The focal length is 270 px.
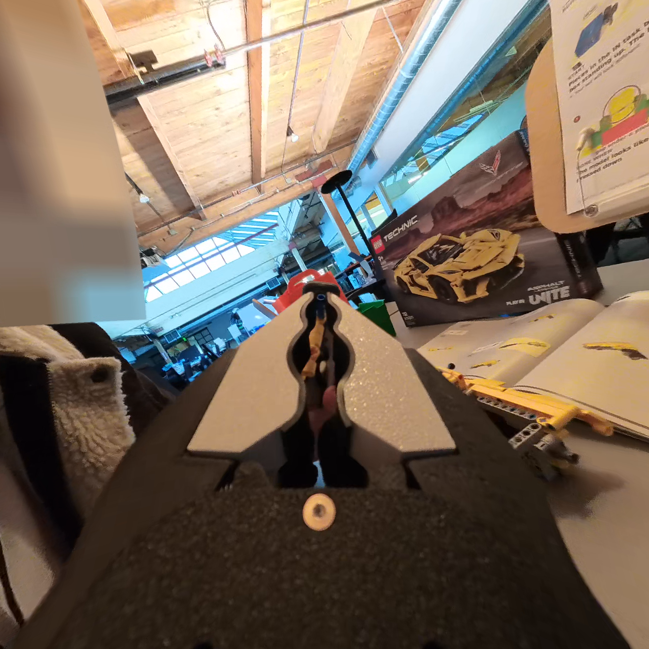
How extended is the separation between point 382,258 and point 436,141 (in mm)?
5364

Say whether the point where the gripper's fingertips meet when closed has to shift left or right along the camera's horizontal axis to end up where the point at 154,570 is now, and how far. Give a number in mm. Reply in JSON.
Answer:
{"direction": "left", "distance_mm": 26}

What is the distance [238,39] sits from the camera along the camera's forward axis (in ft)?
8.71

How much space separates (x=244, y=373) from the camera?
0.279 feet

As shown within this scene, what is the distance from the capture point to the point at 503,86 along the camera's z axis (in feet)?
12.48

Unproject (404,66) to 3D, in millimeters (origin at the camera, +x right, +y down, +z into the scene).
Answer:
(920, -2985, 3145)

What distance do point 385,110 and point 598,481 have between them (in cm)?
478.2

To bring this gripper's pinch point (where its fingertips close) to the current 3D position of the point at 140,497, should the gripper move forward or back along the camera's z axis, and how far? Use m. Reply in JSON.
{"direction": "back", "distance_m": 0.097}

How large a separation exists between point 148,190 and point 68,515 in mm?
4886

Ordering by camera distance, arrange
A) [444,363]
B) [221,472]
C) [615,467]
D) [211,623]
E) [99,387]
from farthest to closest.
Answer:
[444,363]
[99,387]
[615,467]
[221,472]
[211,623]

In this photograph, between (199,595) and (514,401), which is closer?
(199,595)

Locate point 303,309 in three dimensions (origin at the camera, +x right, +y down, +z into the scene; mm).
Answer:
(-9, -7, 118)

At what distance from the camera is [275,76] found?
3.31 meters

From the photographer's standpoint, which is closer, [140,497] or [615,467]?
[140,497]

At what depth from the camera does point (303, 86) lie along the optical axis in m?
3.70

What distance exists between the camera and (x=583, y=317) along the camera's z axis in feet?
1.07

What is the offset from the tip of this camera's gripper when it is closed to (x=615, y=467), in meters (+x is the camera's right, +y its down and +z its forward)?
(0.196, 0.111, 0.030)

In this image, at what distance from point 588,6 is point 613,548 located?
0.49 metres

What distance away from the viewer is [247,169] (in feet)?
15.44

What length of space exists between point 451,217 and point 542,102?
0.595 feet

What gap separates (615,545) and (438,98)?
16.807 feet

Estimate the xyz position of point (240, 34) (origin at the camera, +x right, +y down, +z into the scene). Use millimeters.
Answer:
(-809, -2797, 2624)

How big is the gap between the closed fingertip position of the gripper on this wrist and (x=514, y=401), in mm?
183

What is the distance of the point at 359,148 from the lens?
4.54 meters

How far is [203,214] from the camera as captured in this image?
4816 mm

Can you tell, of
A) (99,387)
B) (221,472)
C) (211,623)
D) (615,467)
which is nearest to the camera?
(211,623)
